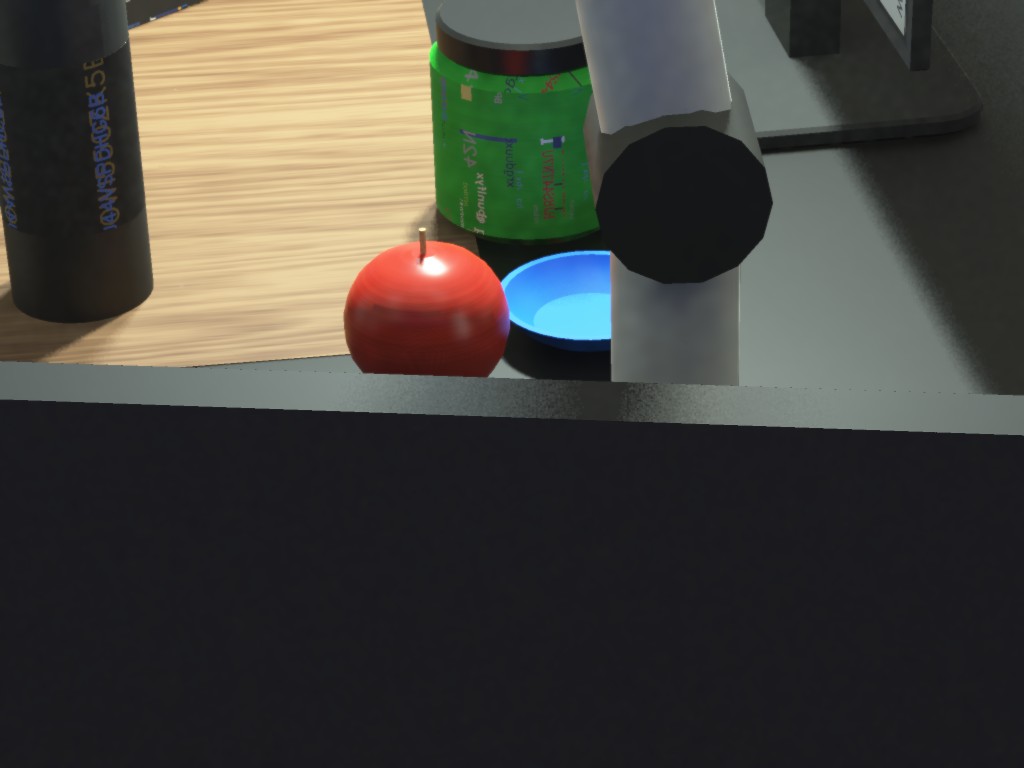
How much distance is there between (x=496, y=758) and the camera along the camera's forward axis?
0.788 m

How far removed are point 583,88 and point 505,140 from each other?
1.57 inches

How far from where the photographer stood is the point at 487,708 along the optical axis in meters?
0.780

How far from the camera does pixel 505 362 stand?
3.812ft

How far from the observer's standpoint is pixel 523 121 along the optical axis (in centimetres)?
121.5

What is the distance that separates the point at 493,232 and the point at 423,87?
17.9 cm

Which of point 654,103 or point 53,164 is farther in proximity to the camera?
point 53,164

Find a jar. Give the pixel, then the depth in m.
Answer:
[512,120], 1.216 m

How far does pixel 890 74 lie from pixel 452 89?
0.257 m

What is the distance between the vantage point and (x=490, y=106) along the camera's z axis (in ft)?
3.987

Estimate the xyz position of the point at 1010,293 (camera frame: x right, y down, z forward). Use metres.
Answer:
(0.208, -0.038, 1.201)

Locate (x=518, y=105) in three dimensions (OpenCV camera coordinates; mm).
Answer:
(3, -117, 1212)

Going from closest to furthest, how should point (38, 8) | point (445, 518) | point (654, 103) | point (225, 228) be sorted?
point (445, 518) < point (654, 103) < point (38, 8) < point (225, 228)

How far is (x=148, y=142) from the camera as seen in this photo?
4.445 ft

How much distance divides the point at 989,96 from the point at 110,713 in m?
0.709

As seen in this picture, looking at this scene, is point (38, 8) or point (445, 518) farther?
point (38, 8)

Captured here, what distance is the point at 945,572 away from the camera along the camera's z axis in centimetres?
74.2

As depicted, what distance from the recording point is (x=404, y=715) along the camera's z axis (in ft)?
2.575
